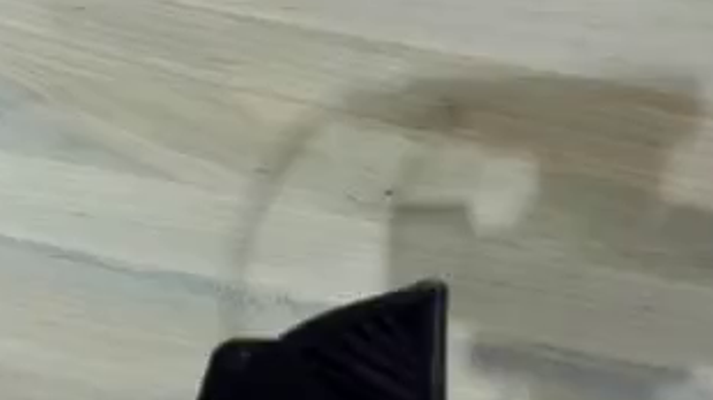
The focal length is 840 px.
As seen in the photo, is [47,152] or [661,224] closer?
[661,224]

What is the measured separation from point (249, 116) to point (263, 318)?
0.355ft

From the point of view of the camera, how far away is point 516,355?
0.431 meters

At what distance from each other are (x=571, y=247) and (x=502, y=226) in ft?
0.122

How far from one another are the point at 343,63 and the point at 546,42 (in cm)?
10.5

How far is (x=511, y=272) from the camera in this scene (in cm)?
43.0

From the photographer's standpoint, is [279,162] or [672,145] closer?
[672,145]

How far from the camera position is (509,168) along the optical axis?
0.429m

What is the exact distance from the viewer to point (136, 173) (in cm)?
46.7

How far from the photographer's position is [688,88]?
41.2 centimetres

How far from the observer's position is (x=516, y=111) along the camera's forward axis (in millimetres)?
428

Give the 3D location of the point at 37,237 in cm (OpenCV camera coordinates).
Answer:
(-17.2, 2.2, 47.9)

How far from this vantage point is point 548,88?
42.5 cm

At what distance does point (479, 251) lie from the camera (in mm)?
433

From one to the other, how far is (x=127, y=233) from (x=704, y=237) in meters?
0.306

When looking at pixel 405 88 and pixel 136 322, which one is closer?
pixel 405 88

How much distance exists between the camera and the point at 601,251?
0.421 meters

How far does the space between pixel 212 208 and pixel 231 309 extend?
0.181ft

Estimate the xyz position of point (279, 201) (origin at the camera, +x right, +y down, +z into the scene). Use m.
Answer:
(-0.040, 0.001, 0.453)

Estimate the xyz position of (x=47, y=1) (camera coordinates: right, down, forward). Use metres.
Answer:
(-0.163, -0.105, 0.474)

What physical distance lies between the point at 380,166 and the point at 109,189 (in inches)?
5.85
